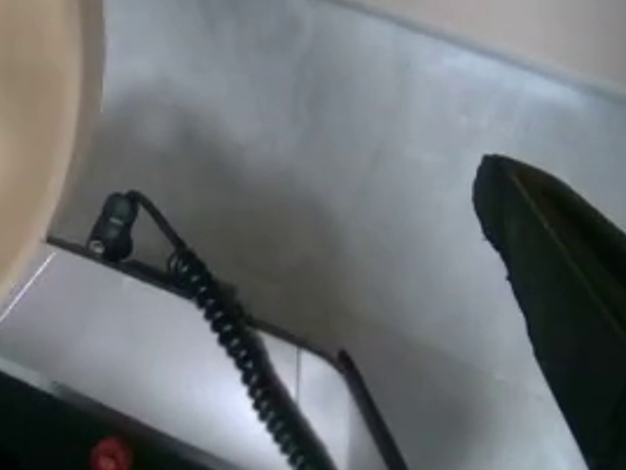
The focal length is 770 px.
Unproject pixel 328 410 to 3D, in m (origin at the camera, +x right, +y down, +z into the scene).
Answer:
(0.007, 0.110, 0.503)

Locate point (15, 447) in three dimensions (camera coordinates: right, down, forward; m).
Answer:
(-0.208, 0.151, 0.514)

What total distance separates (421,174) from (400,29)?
0.139m

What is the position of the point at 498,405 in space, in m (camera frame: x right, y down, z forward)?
(0.158, 0.150, 0.737)

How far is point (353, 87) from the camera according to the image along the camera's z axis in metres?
0.747

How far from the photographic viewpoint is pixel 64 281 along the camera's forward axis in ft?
1.642

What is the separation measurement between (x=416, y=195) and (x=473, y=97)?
10.4 cm

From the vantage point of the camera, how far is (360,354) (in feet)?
2.425

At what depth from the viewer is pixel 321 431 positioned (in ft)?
1.644

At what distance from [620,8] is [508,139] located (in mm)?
164

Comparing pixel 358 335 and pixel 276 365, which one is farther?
pixel 358 335

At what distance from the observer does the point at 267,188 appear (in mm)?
744

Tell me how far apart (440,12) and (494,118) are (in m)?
0.160

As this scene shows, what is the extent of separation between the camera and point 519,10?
2.014 feet

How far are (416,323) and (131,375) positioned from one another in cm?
31.7

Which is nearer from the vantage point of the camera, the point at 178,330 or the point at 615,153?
the point at 178,330

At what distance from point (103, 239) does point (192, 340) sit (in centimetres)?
10.0

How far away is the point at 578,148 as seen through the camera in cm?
74.6

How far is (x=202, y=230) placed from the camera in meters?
0.743

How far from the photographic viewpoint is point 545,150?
74.7cm
